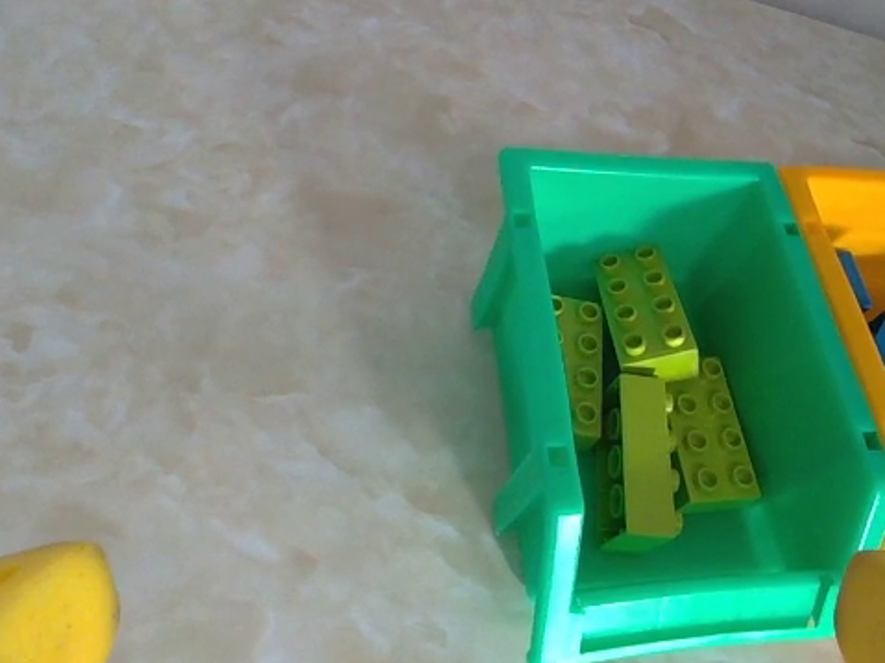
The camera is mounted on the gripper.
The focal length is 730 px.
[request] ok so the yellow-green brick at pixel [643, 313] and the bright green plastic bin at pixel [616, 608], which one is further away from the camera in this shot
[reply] the yellow-green brick
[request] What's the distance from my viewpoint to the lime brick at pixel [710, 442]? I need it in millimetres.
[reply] approx. 295 millimetres
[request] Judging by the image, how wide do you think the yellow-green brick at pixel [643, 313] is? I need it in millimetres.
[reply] approx. 31 millimetres
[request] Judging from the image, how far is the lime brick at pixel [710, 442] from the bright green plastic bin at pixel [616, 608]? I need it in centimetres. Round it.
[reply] approx. 9 centimetres
